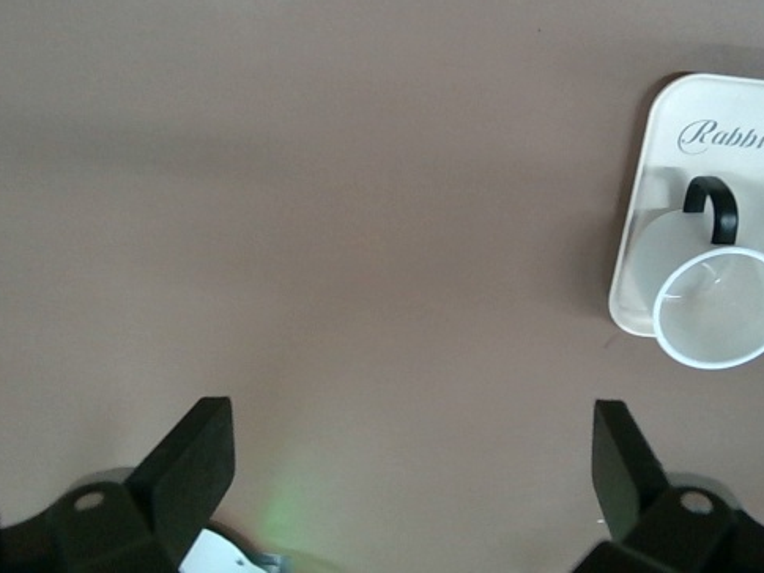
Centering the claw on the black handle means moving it 18.7 centimeters right and 4.9 centimeters up.
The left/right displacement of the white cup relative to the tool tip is 22.4 centimeters right.
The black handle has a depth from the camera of 42.2 centimeters.
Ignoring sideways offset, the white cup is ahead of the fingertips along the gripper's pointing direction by 32.3 centimeters.
